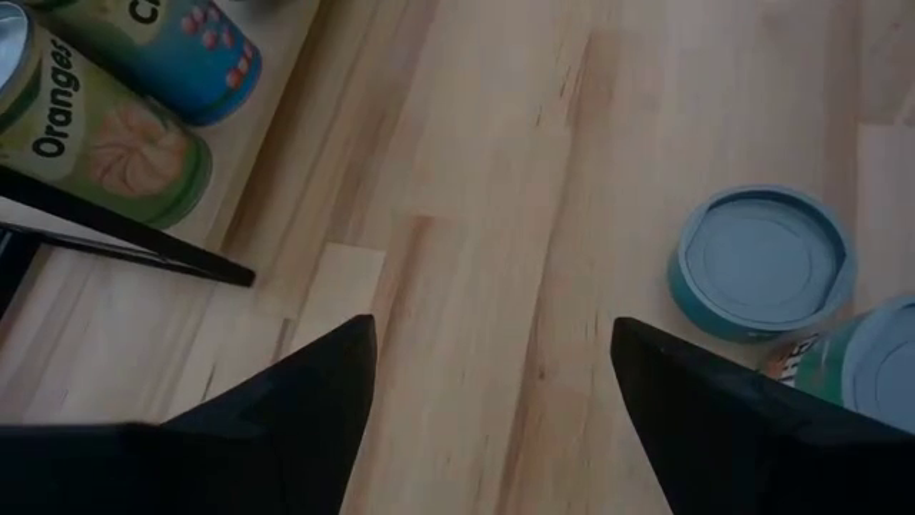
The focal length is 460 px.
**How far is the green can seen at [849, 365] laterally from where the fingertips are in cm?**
10.2 cm to the right.

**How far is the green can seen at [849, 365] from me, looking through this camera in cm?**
Approx. 13.1 cm.

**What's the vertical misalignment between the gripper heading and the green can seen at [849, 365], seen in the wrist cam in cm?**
1.7 cm down.

